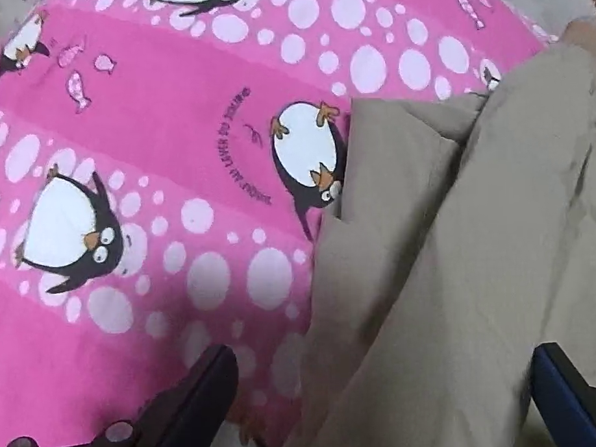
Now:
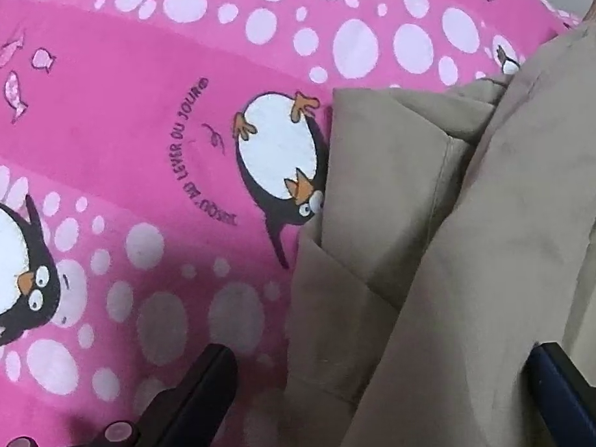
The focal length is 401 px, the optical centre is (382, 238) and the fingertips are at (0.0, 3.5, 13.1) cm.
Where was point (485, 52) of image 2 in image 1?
[474, 73]
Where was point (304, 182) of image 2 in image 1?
[326, 174]
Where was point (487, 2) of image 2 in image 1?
[477, 31]
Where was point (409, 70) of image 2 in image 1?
[411, 87]
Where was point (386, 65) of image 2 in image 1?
[393, 82]
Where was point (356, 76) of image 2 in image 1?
[369, 91]
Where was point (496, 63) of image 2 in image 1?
[483, 82]
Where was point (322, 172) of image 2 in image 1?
[341, 166]
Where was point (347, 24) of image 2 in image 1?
[361, 49]
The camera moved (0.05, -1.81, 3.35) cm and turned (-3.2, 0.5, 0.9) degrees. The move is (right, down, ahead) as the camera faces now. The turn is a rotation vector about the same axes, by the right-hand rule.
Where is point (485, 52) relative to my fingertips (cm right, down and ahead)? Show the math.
In image 1: (474, 73)
Lens distortion: too large to triangulate
Depth by eye ≈ 15.4 cm
Right of the camera ≈ 4.4 cm
Down from the camera ≈ -7.9 cm
Offset = (right, down, depth) − fingertips = (4.4, -7.9, 15.4) − (0.0, 3.5, 13.1) = (4.4, -11.4, 2.3) cm
Between the fingers? no
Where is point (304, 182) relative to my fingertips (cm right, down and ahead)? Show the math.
In image 1: (326, 174)
Lens distortion: small
With the camera's turn undone = (326, 174) rotated by (3.2, -0.5, -0.9) degrees = (321, 152)
Shift in y = 152 − 182 = -30 px
Pixels from centre = 152 − 238 = -86 px
Depth = (focal length × move down − pixels from centre × move ahead) / shift = (401 × (-1.81) − (-86) × 3.35) / (-30) = (-725.81 − (-288.1)) / (-30) = -437.71 / (-30) = 14.6 cm
Right of the camera = (x − centre x) × depth / focal length = (304 − 382) × 14.6 / 401 = -2.8 cm
Down from the camera = (y − centre y) × depth / focal length = (182 − 238) × 14.6 / 401 = -2.0 cm
Offset = (right, down, depth) − fingertips = (-2.8, -2.0, 14.6) − (0.0, 3.5, 13.1) = (-2.8, -5.5, 1.5) cm
Between the fingers? no
